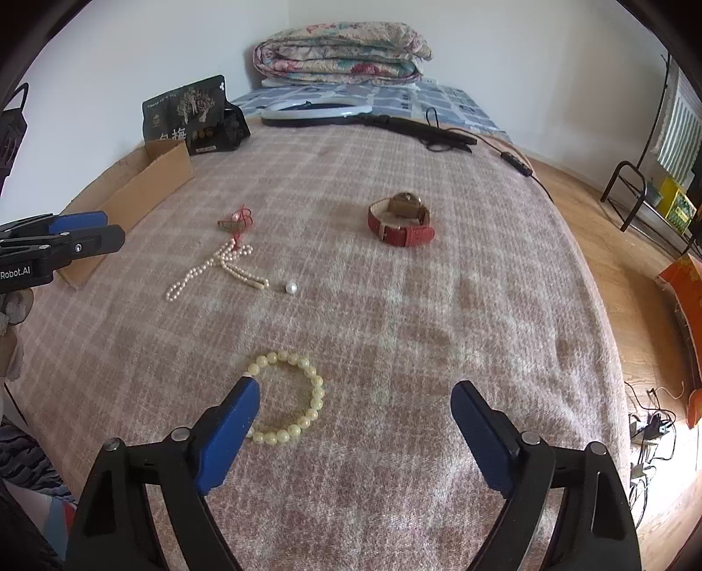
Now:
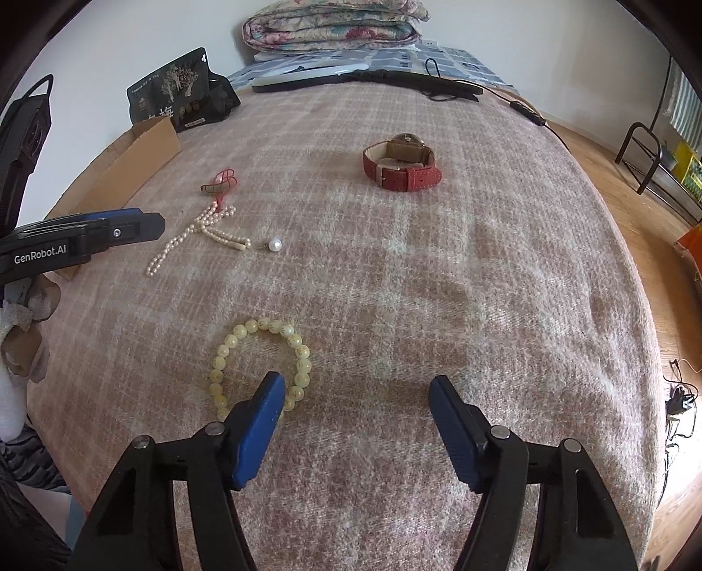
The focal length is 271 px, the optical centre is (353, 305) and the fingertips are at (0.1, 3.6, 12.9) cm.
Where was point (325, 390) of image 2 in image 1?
[335, 412]
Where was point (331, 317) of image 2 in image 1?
[341, 354]
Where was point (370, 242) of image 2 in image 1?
[373, 292]
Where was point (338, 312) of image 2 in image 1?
[346, 350]
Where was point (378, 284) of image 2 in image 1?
[379, 329]
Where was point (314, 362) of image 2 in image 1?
[326, 390]
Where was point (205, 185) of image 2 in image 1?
[222, 221]
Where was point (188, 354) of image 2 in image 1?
[211, 377]
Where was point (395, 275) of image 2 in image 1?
[392, 321]
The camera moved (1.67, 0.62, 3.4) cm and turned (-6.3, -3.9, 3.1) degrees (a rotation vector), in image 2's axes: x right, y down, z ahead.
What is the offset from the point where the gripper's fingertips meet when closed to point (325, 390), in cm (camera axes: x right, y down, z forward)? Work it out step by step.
In image 1: (335, 412)
Lens distortion: small
Corrected for the turn = (335, 412) rotated by (6.3, 3.9, -3.1) degrees = (359, 379)
Shift in x = 359 - 325 = 34 px
Pixels from centre = 359 - 353 = 6 px
Depth = (focal length * move right - pixels from centre * move ahead) / shift = (271 * 1.67 - 6 * 3.4) / 34 = (452.57 - 20.4) / 34 = 432.17 / 34 = 12.7 cm
Right of the camera ≈ -1.3 cm
Down from the camera ≈ 4.2 cm
From the fingertips = (right, down, depth) - fingertips = (-1.3, 4.2, 12.7) - (0.1, 3.6, 12.9) = (-1.4, 0.6, -0.2) cm
If I closed now, would that point be between the fingertips? yes
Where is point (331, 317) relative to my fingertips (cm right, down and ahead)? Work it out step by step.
In image 1: (341, 354)
Lens distortion: small
Corrected for the turn = (341, 354) rotated by (6.3, 3.9, -3.1) degrees = (361, 324)
Shift in x = 361 - 331 = 30 px
Pixels from centre = 361 - 353 = 8 px
Depth = (focal length * move right - pixels from centre * move ahead) / shift = (271 * 1.67 - 8 * 3.4) / 30 = (452.57 - 27.2) / 30 = 425.37 / 30 = 14.2 cm
Right of the camera = (x - centre x) * depth / focal length = (331 - 353) * 14.2 / 271 = -1.2 cm
Down from the camera = (y - centre y) * depth / focal length = (317 - 305) * 14.2 / 271 = 0.6 cm
From the fingertips = (right, down, depth) - fingertips = (-1.2, 0.6, 14.2) - (0.1, 3.6, 12.9) = (-1.3, -3.0, 1.3) cm
If I closed now, would that point be between the fingertips? no
